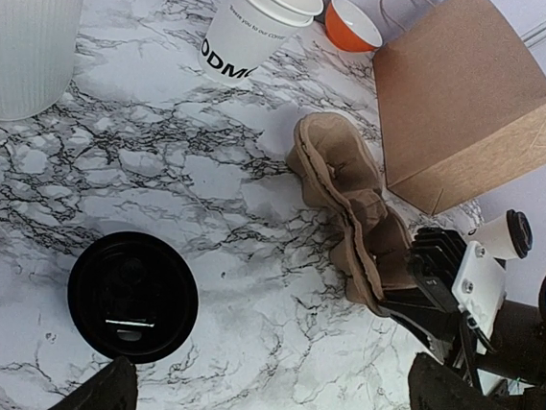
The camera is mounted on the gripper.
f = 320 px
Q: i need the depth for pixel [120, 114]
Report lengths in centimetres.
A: About 25.5 cm.
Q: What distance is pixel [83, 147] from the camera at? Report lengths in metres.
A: 0.228 m, roughly.
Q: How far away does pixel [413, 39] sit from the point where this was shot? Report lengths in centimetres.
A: Looks like 48.2 cm.
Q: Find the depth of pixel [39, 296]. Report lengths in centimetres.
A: Somewhere near 17.5 cm.
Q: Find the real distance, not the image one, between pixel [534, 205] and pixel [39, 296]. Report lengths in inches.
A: ~34.7 in
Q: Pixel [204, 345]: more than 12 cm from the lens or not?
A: Yep.
